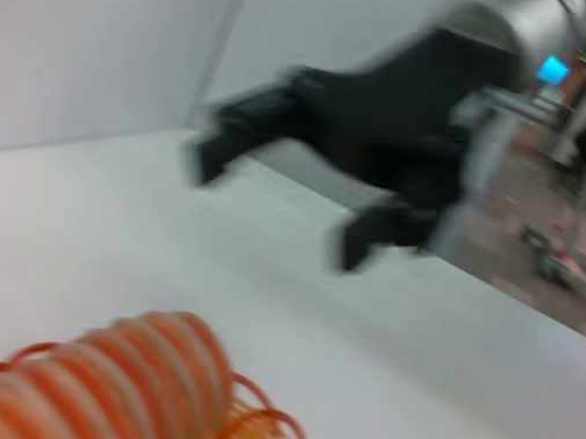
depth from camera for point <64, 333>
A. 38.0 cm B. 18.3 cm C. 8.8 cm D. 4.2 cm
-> A. 38.0 cm
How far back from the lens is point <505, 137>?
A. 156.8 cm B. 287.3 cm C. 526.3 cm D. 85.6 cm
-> D. 85.6 cm
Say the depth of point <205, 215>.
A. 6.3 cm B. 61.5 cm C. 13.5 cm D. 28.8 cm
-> B. 61.5 cm
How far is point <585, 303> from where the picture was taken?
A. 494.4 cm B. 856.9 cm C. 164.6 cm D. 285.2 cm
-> D. 285.2 cm
